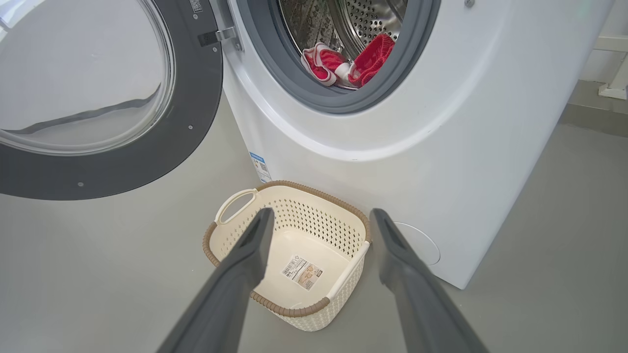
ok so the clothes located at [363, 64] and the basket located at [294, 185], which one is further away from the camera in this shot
the basket
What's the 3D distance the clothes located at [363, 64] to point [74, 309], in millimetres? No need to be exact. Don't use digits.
seven hundred ninety-five millimetres
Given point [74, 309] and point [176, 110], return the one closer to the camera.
point [176, 110]
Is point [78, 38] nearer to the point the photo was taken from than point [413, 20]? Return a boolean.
false
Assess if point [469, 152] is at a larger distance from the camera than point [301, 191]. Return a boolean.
false
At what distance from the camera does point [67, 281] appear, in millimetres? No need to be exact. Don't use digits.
five hundred seventy-one millimetres
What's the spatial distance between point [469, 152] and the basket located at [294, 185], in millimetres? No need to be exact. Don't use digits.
three hundred thirty-five millimetres
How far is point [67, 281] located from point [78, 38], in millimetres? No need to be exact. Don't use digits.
five hundred ninety-five millimetres
